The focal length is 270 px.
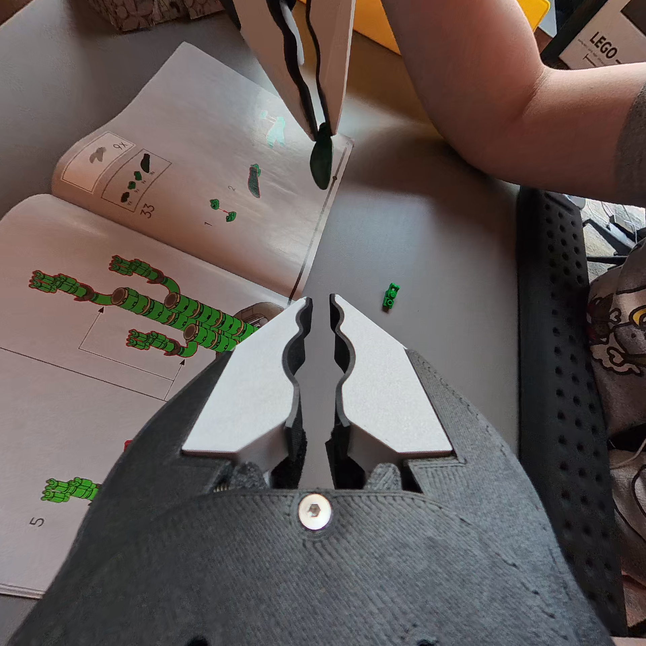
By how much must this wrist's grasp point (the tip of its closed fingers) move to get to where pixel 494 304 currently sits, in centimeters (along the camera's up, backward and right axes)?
(0.5, -13.8, 18.4)

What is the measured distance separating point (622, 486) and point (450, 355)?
19.7 centimetres

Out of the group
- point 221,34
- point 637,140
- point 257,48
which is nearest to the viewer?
point 257,48

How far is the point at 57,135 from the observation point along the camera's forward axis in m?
0.19

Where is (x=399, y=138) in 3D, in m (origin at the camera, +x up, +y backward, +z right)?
(0.211, -0.311, 0.088)

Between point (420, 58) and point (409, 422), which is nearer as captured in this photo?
point (409, 422)

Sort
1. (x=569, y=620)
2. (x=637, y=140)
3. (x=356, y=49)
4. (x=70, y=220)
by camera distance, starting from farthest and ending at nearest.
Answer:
1. (x=356, y=49)
2. (x=637, y=140)
3. (x=70, y=220)
4. (x=569, y=620)

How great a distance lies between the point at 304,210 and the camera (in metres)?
0.24

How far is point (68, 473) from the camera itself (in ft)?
0.47

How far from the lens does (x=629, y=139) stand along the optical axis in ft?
0.78

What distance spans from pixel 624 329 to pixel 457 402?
303 millimetres

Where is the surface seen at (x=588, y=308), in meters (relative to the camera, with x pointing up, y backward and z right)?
(0.016, -0.300, 0.294)

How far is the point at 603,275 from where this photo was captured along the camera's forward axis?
0.31 meters

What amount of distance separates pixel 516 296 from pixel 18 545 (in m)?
0.43

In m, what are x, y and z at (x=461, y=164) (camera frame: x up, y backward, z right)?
(0.197, -0.337, 0.172)

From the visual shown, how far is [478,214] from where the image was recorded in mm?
322

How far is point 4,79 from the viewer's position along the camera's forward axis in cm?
18.5

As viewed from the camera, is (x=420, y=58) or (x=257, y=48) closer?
(x=257, y=48)

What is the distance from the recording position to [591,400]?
270 millimetres

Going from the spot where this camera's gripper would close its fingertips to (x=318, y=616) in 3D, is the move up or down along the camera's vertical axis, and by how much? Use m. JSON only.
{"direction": "down", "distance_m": 0.057}

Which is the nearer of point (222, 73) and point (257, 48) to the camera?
point (257, 48)

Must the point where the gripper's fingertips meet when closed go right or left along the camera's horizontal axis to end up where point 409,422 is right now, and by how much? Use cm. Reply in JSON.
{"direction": "right", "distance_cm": 2.3}

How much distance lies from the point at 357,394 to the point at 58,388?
174 millimetres

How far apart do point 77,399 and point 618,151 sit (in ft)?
1.52

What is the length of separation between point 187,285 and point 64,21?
238 mm

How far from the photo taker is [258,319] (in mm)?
195

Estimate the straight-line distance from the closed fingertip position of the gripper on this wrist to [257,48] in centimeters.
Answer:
14.2
